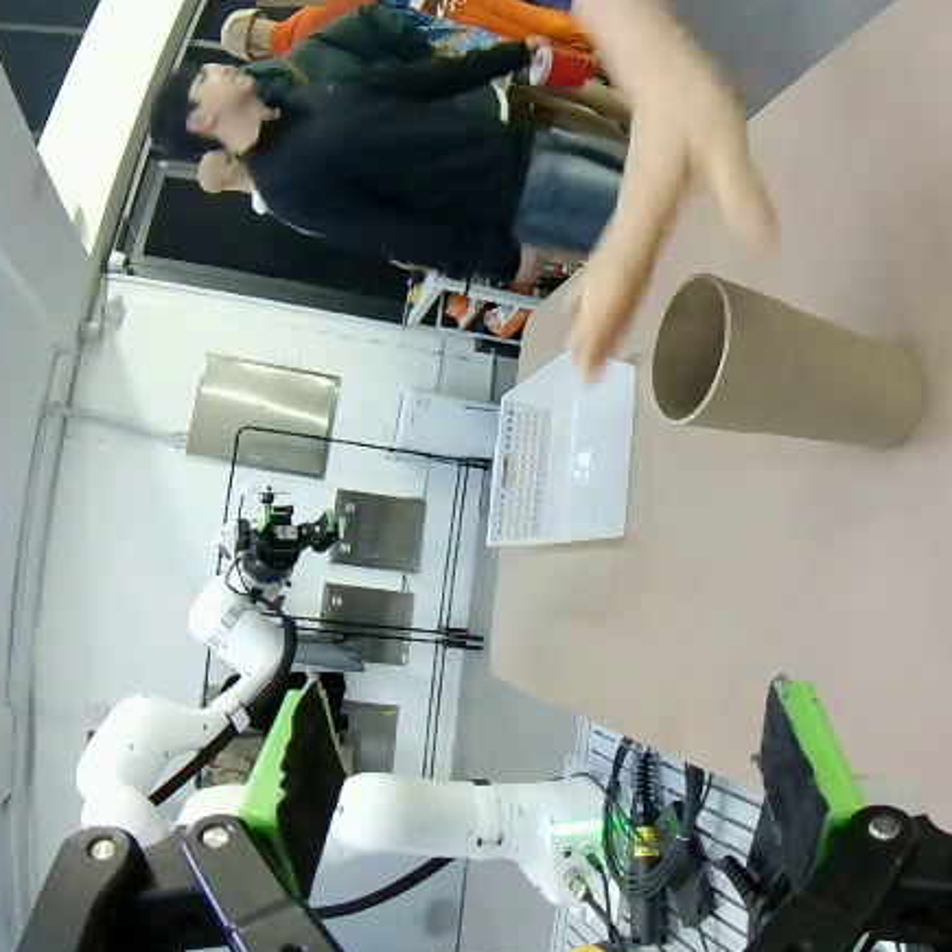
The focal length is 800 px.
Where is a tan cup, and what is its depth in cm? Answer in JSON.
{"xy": [742, 360], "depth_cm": 40.3}
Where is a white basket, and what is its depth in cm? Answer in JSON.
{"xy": [563, 425], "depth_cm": 106.2}
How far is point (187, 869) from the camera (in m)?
0.087
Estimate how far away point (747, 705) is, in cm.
58.5
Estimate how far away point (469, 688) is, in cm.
420.7
